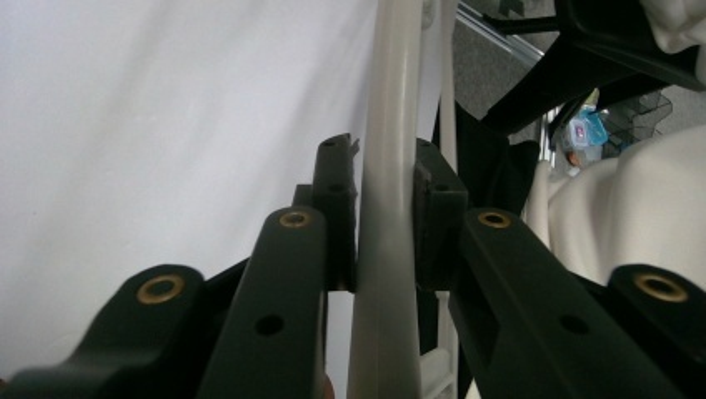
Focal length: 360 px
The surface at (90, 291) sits 18.4 centimeters from the camera.
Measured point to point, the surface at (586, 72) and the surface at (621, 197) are 15.5 centimeters apart.
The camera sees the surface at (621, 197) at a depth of 33.1 centimeters.
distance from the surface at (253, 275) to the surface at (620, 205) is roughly 37.3 centimeters
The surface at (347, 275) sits 9.0 centimeters from the camera.
